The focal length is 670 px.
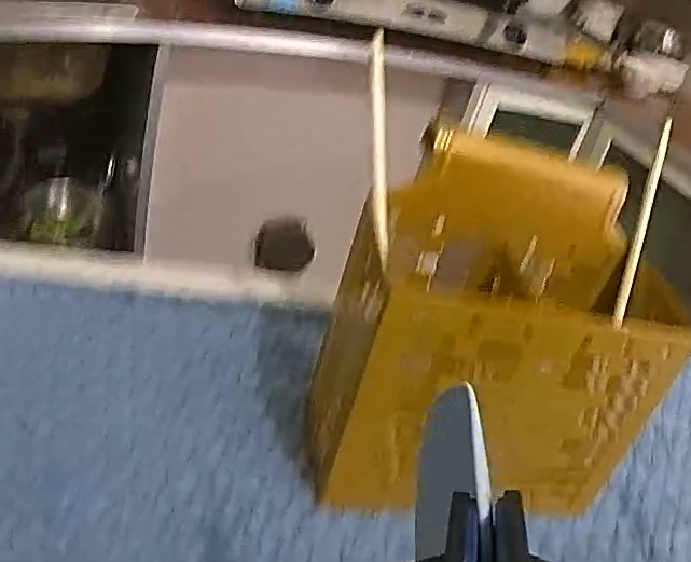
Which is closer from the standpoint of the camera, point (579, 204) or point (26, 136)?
point (579, 204)

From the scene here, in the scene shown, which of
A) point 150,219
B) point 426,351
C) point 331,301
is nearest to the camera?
point 426,351

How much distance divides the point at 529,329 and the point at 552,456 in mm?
85

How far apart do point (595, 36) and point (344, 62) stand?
0.908 meters

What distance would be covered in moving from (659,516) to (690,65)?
175.3cm

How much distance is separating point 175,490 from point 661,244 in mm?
1170

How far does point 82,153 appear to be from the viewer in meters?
1.411

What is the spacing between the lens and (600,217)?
0.316 meters

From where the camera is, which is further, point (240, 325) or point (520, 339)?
point (240, 325)

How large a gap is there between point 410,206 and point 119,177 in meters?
1.144

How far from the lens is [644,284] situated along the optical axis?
31.2cm

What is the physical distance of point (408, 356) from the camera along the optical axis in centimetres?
25.6

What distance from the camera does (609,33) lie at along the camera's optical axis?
1.708m

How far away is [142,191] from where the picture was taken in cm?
110.2

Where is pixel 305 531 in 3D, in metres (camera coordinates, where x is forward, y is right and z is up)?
(0.289, -0.021, -0.112)

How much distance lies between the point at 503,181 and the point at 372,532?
0.175 meters

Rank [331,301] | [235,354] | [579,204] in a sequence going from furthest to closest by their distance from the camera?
1. [331,301]
2. [235,354]
3. [579,204]

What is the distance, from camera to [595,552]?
0.312 m

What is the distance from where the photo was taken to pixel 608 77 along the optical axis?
152.1 centimetres

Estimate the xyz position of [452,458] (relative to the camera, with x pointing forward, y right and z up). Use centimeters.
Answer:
(12.3, 2.0, -3.4)

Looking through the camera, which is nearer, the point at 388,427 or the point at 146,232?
the point at 388,427

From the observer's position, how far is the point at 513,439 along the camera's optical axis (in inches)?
11.43

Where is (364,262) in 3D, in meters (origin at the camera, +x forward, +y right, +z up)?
(0.275, 0.008, 0.008)
